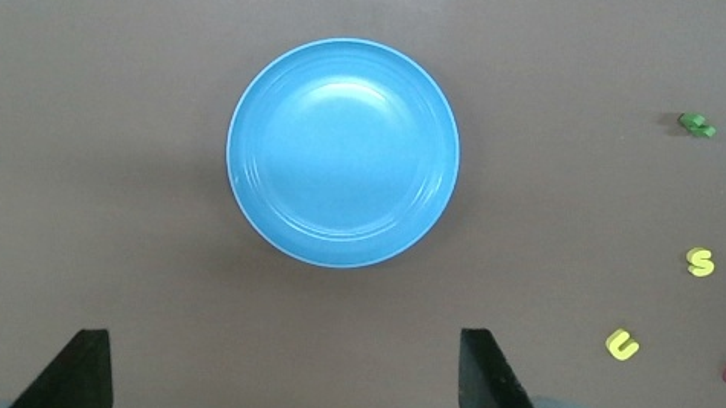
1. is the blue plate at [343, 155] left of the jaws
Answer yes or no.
no
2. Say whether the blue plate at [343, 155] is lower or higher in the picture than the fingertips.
higher
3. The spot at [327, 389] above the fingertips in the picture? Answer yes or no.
no
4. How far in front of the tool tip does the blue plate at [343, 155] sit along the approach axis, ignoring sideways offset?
35.7 centimeters
